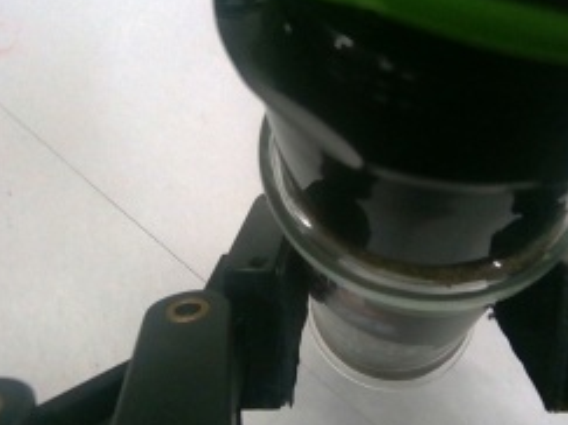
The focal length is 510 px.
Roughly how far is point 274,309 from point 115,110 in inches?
7.94

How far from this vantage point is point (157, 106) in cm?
24.3

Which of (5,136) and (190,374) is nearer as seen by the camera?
(190,374)

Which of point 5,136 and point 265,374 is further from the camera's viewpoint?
point 5,136

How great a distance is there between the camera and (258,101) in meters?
0.23

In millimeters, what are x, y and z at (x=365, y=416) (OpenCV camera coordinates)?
(25, 62, 155)

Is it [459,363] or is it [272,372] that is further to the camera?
[459,363]

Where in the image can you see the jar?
(445, 115)

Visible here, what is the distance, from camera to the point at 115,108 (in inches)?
9.75

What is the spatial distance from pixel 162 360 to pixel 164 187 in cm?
16.6

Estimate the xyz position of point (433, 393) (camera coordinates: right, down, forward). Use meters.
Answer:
(0.046, 0.056, 0.153)

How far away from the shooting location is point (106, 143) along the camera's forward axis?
0.778 ft

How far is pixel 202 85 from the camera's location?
0.802ft

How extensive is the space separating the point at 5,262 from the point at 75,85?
9.5 centimetres

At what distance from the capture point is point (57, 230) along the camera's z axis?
21.8 cm

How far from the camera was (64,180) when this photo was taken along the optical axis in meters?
0.23

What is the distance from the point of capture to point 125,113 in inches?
9.63

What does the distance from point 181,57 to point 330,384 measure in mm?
175
